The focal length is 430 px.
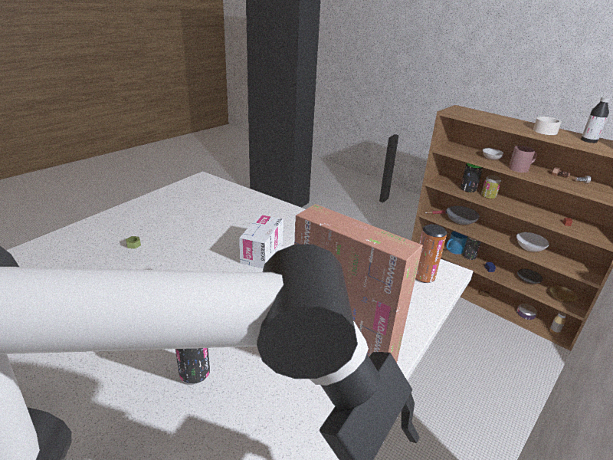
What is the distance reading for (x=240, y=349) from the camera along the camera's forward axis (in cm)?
81.7

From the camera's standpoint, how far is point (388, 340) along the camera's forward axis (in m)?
0.665

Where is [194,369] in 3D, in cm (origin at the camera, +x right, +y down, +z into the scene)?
(-18.7, 23.2, 72.3)

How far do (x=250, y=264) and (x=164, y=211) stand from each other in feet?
1.237

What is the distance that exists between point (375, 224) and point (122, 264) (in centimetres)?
202.0

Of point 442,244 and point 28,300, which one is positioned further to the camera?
point 442,244

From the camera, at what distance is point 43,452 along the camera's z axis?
0.471m

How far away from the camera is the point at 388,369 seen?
493 mm

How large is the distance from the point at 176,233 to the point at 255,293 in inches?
32.13

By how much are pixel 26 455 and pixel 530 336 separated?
206.1 centimetres

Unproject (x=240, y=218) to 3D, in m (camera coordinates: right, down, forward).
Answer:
(-0.188, -0.032, 1.245)

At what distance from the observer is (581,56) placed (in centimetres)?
229.4

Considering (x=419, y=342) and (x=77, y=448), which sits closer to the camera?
(x=77, y=448)

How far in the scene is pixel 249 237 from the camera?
3.354ft

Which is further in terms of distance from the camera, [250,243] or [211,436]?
[250,243]

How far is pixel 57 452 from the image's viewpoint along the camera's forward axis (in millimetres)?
490

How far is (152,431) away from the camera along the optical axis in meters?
0.666
